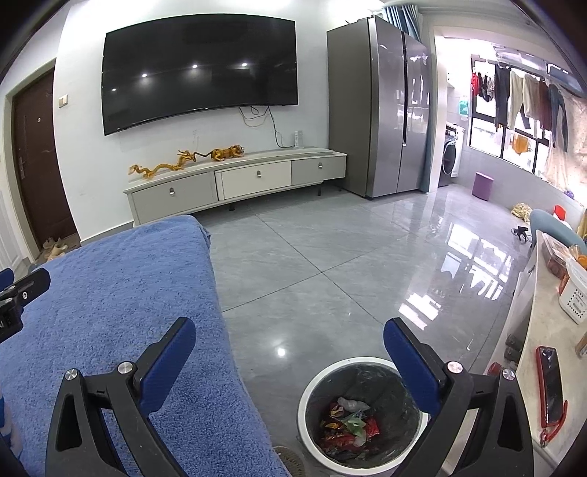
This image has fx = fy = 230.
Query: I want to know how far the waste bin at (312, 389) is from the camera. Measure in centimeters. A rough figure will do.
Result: 36cm
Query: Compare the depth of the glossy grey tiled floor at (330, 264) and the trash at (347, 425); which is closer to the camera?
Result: the trash
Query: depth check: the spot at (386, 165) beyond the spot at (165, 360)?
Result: yes
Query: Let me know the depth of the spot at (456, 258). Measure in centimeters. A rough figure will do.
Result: 115cm
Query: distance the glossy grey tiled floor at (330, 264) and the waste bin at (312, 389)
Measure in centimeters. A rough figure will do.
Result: 81cm
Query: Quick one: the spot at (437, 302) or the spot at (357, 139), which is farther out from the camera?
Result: the spot at (357, 139)
